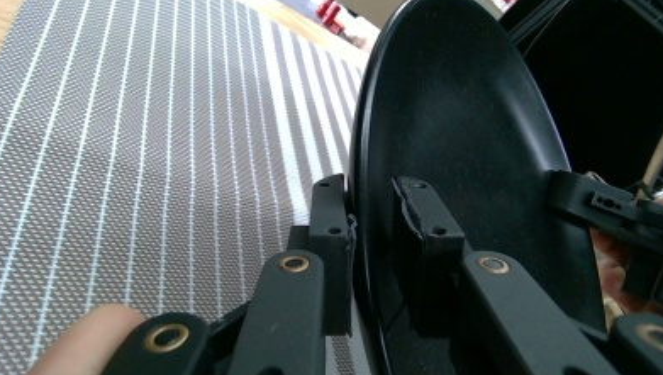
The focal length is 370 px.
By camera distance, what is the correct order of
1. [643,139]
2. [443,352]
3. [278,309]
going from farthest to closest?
[643,139], [443,352], [278,309]

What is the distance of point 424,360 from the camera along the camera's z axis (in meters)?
0.10

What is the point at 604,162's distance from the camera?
123.8 centimetres

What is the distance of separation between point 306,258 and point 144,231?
0.406 ft

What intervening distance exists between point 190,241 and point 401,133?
0.364 feet

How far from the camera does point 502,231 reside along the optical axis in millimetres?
195

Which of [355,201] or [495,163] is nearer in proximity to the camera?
[355,201]

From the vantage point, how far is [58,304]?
0.434 ft

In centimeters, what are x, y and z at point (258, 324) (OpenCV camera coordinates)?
(-1.1, 2.0, 5.5)

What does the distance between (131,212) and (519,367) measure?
0.17m

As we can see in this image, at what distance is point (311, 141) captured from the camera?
28.8cm

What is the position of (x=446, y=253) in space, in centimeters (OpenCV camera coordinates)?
(2.3, 1.3, 7.4)

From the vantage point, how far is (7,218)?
0.451 feet

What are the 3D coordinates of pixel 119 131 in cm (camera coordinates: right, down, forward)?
(-10.7, -2.8, 18.7)

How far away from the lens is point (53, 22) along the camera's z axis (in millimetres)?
199

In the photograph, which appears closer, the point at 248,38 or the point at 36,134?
the point at 36,134

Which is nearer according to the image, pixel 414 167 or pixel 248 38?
pixel 414 167

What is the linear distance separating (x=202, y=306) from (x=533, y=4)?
1.74 meters

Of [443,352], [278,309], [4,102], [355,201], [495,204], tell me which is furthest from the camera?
[495,204]

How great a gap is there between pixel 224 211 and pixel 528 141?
0.18 meters

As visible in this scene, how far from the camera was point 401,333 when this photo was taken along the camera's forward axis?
0.10m

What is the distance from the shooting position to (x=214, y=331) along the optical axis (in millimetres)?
63

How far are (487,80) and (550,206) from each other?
0.275 ft
